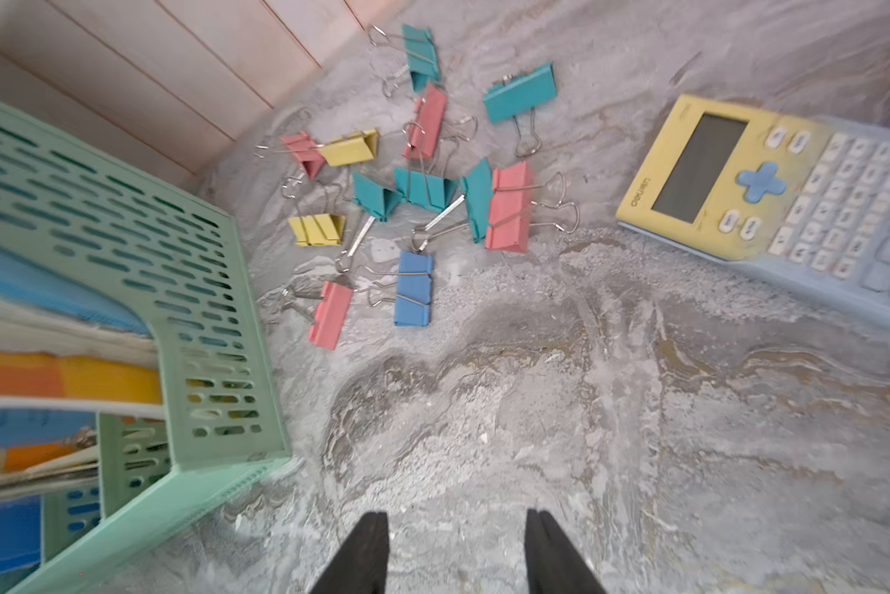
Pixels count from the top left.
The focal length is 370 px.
- Using column numbers that increase to the right, is the column of the loose binder clips at [424, 189] the smaller number compared with the calculator at [749, 181]?
1) yes
2) no
- 1
- Suppose the image is mirrored so that its left and right trade places. Is the calculator at [749, 181] then on the left or right side?
1) left
2) right
- 1
